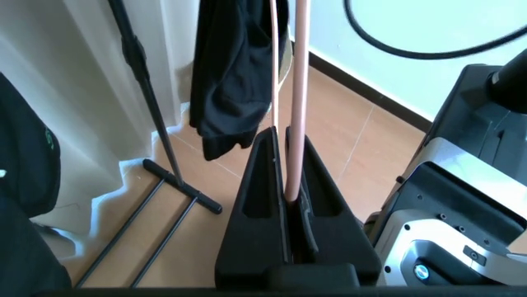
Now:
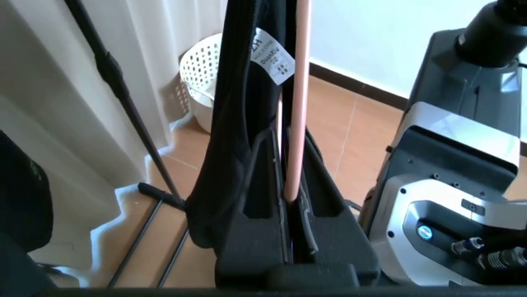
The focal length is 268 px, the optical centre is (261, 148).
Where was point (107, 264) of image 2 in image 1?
[104, 232]
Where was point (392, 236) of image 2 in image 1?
[388, 271]
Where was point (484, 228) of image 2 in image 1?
[482, 278]
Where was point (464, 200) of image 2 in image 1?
[466, 247]
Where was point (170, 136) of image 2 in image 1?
[179, 116]
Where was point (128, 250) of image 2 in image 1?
[124, 222]
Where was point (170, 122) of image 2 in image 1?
[181, 103]
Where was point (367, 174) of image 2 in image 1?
[370, 186]
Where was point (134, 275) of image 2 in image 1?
[128, 248]
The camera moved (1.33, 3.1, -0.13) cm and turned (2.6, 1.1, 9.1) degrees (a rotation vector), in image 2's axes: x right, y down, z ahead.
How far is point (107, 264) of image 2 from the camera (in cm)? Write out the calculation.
In image 1: (104, 232)
Lens distortion: small
Corrected for the turn = (104, 232) rotated by (-2.6, -1.1, -9.1) degrees = (111, 272)
Parallax in y = 272 - 264 = 8 px, too small to triangulate
Depth by eye: about 105.6 cm
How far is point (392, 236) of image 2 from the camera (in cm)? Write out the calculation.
In image 1: (388, 271)
Lens distortion: small
Corrected for the turn = (388, 271) rotated by (-2.6, -1.1, -9.1) degrees = (403, 263)
Parallax in y = 263 - 236 = 27 px
Pixels from centre = 263 - 148 = 115 px
Depth = (focal length * move down - pixels from centre * move ahead) / parallax = (268 * 3.1 - 115 * (-0.13)) / 27 = (830.8 - (-14.95)) / 27 = 845.75 / 27 = 31.3 cm
